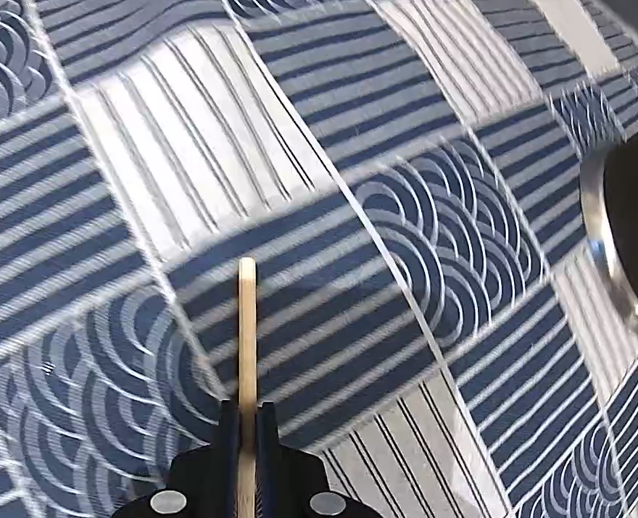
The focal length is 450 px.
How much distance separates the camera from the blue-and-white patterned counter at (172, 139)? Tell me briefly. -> From the viewpoint of this photo, the blue-and-white patterned counter at (172, 139) is 144 millimetres away.
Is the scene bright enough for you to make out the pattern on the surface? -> Yes, the scene is lit well enough that the pattern shows clearly.
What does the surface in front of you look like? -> It is covered with a patchwork pattern of blue and white squares with stripes and wave-like arcs.
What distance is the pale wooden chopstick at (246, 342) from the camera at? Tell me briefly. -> Along the camera's viewing axis, the pale wooden chopstick at (246, 342) is 128 millimetres out.
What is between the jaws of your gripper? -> A thin, pale wooden stick is between the jaws of your gripper.
